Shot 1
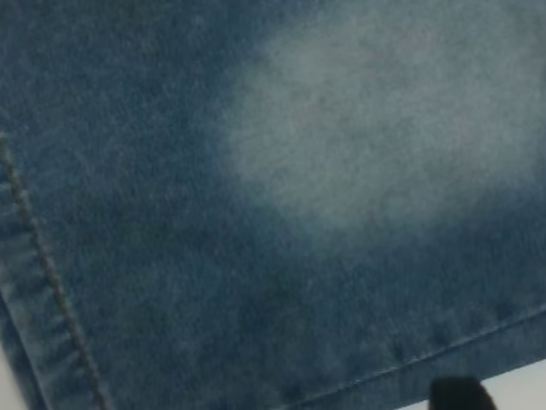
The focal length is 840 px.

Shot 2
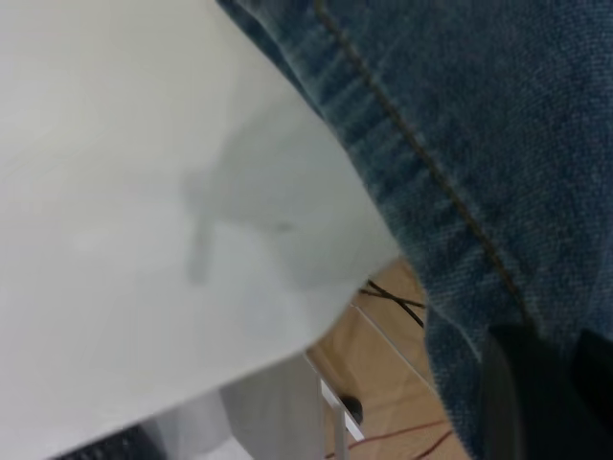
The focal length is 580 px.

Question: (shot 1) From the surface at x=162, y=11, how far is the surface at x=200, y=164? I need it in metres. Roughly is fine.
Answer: 0.05

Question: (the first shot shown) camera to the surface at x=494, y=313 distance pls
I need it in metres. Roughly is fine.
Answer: 0.27

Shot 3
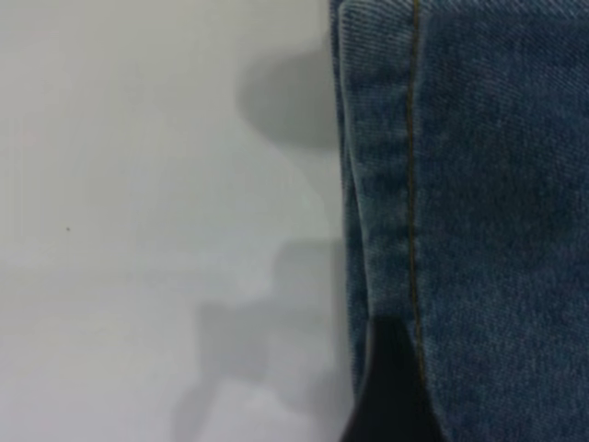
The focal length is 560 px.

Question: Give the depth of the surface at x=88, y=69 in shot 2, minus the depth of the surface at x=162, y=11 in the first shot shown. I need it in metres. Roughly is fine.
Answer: -0.05

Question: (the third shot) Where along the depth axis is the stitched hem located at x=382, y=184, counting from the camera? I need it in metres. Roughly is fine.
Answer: 0.15

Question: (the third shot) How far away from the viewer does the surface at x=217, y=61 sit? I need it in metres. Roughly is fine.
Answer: 0.16

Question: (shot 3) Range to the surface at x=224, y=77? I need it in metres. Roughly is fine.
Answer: 0.16

